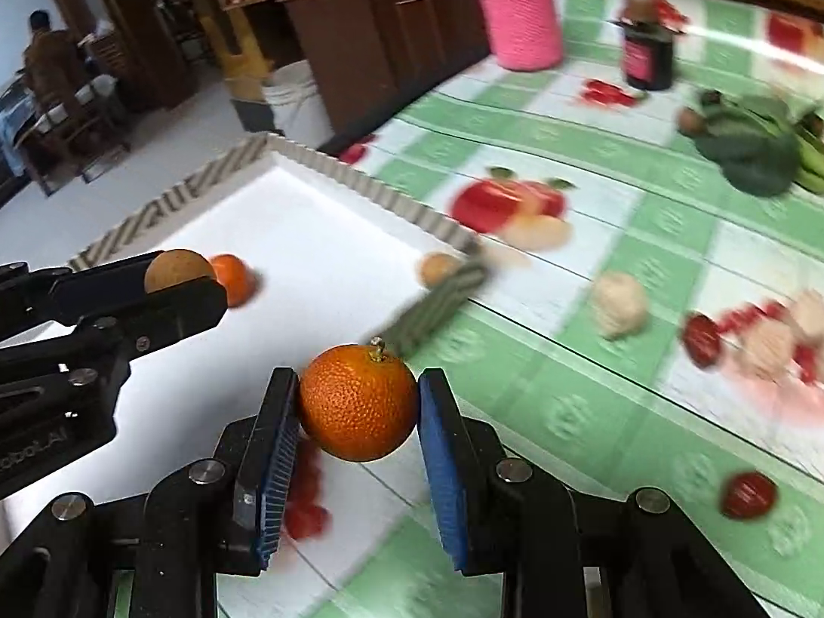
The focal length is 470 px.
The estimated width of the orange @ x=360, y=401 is 29 millimeters.
